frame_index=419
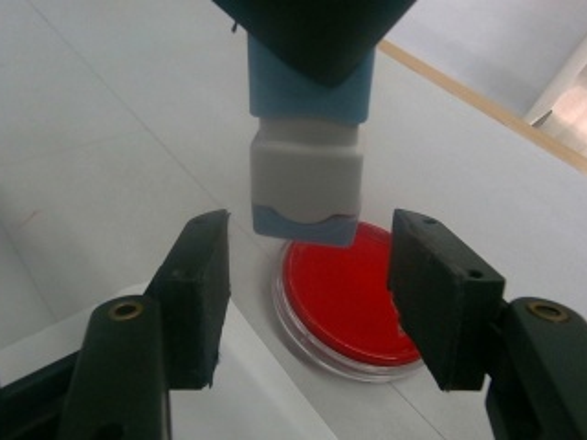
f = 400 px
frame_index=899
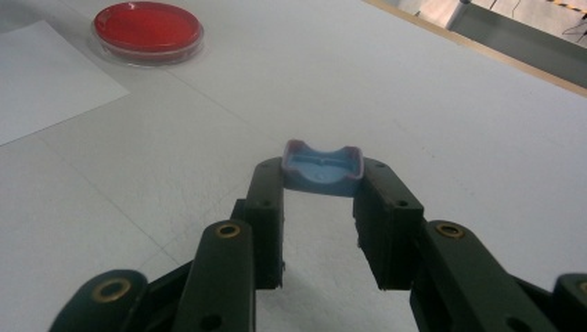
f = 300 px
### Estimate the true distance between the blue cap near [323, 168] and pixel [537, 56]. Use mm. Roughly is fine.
1636 mm.

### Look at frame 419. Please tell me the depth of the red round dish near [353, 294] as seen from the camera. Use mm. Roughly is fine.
174 mm.

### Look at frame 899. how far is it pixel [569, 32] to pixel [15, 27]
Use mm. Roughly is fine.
2188 mm.

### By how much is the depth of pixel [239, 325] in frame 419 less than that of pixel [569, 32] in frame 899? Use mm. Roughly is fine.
1389 mm.

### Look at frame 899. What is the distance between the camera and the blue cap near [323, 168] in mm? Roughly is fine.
85 mm.

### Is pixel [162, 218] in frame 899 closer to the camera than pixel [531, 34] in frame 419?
Yes.

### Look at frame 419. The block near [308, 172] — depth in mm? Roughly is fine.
81 mm.

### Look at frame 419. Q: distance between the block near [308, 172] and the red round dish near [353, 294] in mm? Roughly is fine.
105 mm.

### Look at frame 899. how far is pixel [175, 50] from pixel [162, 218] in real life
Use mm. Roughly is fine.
135 mm.

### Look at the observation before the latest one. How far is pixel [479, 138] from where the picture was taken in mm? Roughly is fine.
343 mm.

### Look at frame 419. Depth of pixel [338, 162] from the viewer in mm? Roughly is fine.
79 mm.

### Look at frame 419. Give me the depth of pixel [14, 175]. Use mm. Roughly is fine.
186 mm.

